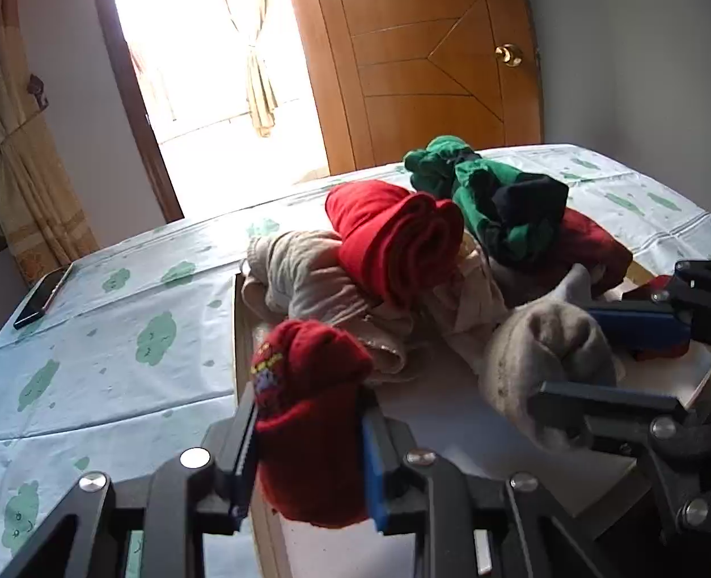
A string stretched from the point at (409, 88) to the point at (418, 50) would measure 15.4cm.
The camera's distance to the point at (448, 159) comes out to 28.3cm.
Along the camera's viewing axis, the point at (409, 88) is 110.9cm out.
When the point at (524, 446) and the point at (147, 349) are compared by distance to the camera, the closer is the point at (524, 446).
From where the picture was taken, the point at (179, 104) is about 230.5cm away.
